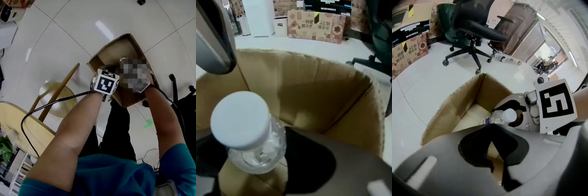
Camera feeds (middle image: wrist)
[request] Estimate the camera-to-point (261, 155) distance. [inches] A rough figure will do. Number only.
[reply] 3
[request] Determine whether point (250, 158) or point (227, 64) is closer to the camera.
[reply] point (227, 64)
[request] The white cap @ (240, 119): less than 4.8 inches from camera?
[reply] Yes.
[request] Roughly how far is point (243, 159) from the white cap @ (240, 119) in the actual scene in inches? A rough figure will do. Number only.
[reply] 2
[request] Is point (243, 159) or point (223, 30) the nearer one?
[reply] point (223, 30)
